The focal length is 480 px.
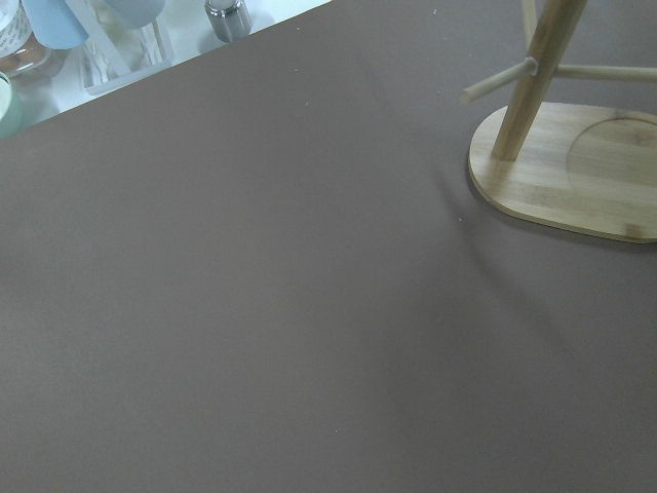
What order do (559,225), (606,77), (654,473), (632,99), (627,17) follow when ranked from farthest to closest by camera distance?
(627,17), (632,99), (559,225), (654,473), (606,77)

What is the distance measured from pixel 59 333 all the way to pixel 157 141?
8.84 inches

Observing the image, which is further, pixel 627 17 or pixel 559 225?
pixel 627 17

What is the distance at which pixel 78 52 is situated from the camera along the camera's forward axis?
0.735m

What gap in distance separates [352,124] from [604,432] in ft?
1.192

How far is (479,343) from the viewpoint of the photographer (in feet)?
1.351

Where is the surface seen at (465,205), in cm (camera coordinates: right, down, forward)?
(13.1, -4.2, 46.0)

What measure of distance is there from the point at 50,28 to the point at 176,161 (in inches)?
11.37

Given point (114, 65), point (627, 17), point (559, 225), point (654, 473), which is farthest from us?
point (114, 65)

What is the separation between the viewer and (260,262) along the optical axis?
1.519 feet

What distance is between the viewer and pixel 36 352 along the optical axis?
455 millimetres

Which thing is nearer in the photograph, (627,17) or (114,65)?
(627,17)

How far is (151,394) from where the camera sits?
1.403ft

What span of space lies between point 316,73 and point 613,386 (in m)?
0.424

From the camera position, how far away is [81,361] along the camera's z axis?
447 millimetres

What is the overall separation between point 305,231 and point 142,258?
167 millimetres

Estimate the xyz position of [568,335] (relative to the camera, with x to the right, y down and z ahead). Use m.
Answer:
(0.203, 0.073, 0.406)

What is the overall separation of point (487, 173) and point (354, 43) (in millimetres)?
223

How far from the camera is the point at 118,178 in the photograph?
51.9 centimetres

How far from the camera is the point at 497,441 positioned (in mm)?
382

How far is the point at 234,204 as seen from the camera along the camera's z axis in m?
0.490

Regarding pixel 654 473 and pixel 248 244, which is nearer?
pixel 654 473

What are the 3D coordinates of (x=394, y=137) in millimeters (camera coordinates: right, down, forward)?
(68, -117, 498)
